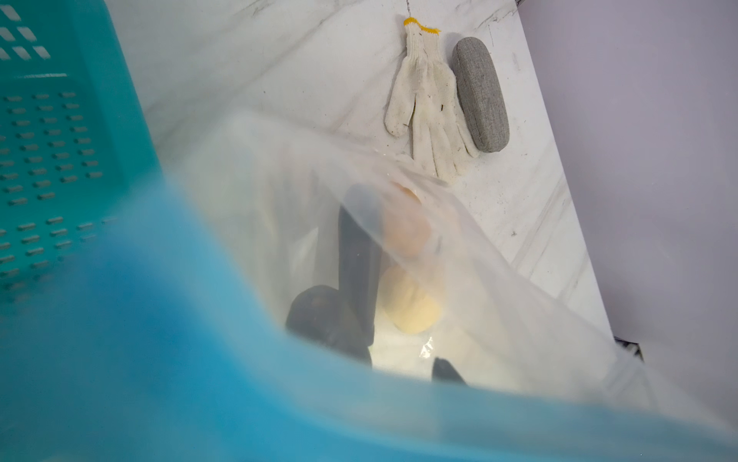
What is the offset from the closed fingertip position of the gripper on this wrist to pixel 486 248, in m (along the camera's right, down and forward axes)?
(0.185, -0.022, 0.294)

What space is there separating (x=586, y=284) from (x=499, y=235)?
0.801ft

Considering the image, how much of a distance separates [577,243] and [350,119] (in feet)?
1.582

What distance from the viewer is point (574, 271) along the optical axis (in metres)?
0.478

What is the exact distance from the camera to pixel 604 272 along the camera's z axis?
0.541 meters

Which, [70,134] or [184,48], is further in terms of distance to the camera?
[184,48]

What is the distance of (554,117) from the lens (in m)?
0.544

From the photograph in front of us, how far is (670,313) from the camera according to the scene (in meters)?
0.478

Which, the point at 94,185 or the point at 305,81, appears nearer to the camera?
the point at 94,185

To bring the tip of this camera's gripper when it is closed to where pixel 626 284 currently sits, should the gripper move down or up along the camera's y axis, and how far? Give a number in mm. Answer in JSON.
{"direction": "down", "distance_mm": 56}

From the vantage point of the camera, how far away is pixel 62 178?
0.202 m

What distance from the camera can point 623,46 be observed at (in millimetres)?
439

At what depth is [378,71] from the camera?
0.343 m

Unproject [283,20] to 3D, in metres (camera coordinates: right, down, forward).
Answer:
(-0.090, -0.220, 0.295)

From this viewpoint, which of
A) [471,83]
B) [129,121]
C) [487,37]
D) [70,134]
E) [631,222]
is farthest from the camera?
[631,222]

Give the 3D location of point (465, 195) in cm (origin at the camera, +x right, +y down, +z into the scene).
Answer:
(15.3, -4.5, 38.4)

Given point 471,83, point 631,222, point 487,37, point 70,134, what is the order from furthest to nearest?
point 631,222
point 487,37
point 471,83
point 70,134

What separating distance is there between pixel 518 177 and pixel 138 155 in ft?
1.613

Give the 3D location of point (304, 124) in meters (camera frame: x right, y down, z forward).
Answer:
(-0.065, -0.108, 0.291)

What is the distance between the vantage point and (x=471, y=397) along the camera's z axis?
0.305 m

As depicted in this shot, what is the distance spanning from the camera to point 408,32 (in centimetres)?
35.4

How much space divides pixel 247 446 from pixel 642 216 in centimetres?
68.0

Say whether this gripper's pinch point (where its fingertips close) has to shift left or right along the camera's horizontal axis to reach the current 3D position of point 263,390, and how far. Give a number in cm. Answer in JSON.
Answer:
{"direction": "left", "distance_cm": 6.8}

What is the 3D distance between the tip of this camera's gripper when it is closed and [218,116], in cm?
26.3

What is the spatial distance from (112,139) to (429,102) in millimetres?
337

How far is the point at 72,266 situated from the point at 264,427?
23.3cm

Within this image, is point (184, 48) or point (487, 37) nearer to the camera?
point (184, 48)
